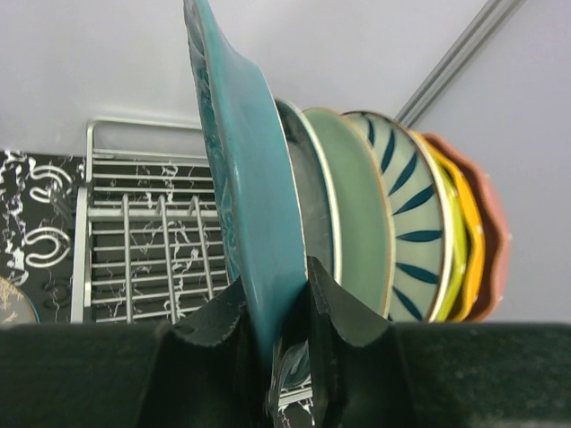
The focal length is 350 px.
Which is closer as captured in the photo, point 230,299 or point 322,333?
point 322,333

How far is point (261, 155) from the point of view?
109 millimetres

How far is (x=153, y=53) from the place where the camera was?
0.447m

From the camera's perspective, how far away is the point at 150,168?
1.937 ft

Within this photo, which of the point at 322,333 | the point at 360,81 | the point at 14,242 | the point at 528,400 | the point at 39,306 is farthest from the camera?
the point at 360,81

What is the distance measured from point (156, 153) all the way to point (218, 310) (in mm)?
546

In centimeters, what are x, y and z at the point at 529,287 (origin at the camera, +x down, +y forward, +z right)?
(9.9, 46.5, 32.9)

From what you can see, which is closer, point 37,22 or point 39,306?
point 37,22

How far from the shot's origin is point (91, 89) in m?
0.467

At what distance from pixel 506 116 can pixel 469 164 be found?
0.317 metres

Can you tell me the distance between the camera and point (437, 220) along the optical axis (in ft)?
0.677

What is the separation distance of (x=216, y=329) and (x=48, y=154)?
1.944ft

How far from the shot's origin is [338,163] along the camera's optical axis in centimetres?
22.2

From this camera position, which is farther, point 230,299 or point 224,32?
point 224,32

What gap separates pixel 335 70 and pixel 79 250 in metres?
0.445

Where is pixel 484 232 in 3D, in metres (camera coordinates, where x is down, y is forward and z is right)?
(0.013, 0.243, 0.139)

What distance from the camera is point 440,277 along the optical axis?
7.93 inches

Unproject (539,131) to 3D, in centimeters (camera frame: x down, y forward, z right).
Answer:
(-10.9, 45.8, 33.6)

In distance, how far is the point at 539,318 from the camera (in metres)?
0.454

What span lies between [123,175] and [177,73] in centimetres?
19.0

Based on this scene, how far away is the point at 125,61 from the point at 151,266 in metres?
0.275

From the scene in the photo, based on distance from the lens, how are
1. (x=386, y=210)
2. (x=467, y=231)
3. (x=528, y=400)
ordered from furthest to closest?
(x=467, y=231)
(x=386, y=210)
(x=528, y=400)

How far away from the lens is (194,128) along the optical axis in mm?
557
